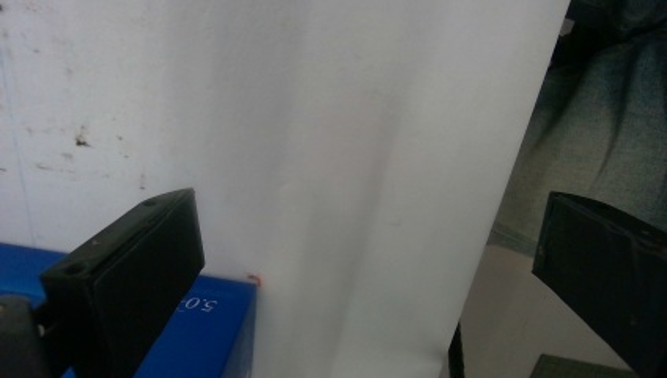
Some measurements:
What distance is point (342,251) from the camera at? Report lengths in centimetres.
22
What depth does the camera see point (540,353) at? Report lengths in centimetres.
108
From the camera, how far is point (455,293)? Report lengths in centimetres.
23
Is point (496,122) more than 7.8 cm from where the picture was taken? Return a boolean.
True
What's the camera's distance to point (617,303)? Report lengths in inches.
3
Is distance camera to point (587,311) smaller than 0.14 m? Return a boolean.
True
